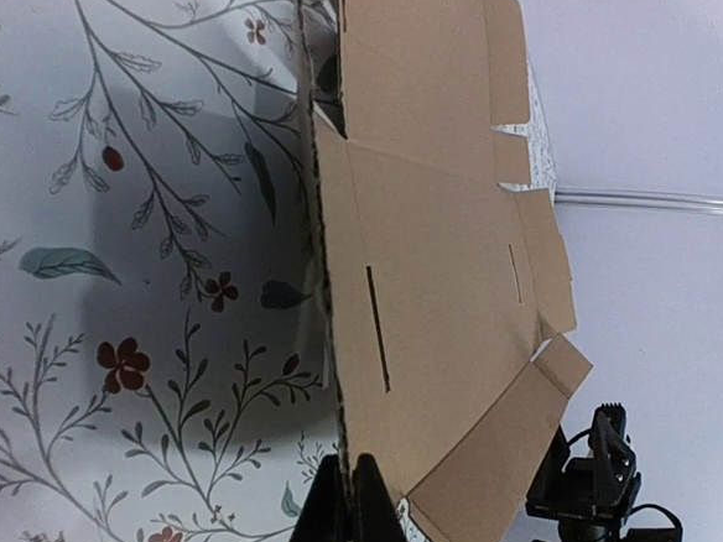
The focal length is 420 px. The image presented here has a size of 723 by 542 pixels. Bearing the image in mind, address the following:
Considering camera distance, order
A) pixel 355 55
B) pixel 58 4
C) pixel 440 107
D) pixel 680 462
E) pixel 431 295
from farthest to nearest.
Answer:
pixel 680 462, pixel 440 107, pixel 431 295, pixel 355 55, pixel 58 4

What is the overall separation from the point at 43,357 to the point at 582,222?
3.240ft

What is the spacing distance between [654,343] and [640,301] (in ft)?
0.31

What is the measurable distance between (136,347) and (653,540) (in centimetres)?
45.2

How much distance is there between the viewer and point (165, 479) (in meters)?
0.13

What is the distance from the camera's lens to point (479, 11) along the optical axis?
370mm

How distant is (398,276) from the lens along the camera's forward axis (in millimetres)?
227

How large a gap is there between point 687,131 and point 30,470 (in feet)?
2.96

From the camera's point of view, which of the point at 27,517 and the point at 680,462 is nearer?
the point at 27,517

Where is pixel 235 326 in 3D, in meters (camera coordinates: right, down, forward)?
(-0.048, 0.021, 0.156)

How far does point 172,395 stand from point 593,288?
2.862ft

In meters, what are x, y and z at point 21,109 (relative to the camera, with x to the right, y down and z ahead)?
(-0.090, -0.042, 0.081)

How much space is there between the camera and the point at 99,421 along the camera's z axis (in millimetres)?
109

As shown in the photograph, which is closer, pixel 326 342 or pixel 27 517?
pixel 27 517

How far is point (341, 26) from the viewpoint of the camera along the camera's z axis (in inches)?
7.34

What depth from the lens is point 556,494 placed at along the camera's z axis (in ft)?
1.07

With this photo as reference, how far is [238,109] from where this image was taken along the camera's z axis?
0.14 m

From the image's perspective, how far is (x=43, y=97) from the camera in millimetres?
85

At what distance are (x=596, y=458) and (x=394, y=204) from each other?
272mm

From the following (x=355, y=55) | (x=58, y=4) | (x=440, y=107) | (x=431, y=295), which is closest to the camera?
(x=58, y=4)

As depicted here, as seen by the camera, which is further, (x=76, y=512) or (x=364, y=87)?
(x=364, y=87)

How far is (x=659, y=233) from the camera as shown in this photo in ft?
2.53

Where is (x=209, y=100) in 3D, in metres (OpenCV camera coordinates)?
(-0.053, -0.060, 0.134)
